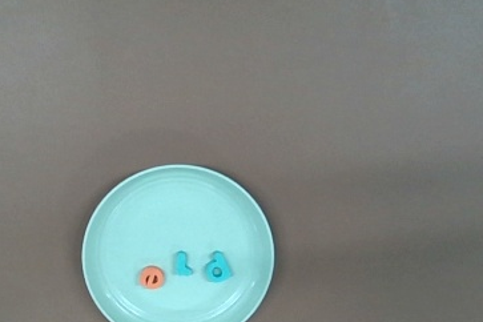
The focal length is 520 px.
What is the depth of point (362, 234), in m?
0.549
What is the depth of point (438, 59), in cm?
50.3
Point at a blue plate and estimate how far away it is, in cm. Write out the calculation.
Pixel: (186, 221)
Edge pixels: (83, 256), (273, 256)
Span in the image = 273 − 83 = 190 px
Real span ≈ 19.8 cm
Depth = focal length × real span / span in the image = 520 × 19.8 / 190 = 54.2 cm
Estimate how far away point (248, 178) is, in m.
0.535
